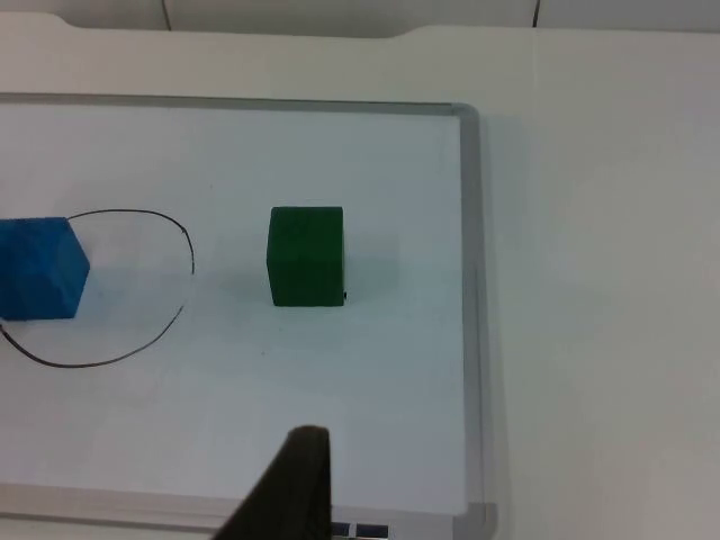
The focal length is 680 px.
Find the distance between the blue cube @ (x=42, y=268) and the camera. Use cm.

43.1

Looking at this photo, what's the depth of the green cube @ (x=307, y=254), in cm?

43.1

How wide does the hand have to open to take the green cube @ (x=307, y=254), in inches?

1.9

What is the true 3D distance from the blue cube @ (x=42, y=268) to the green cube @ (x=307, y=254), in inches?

6.5

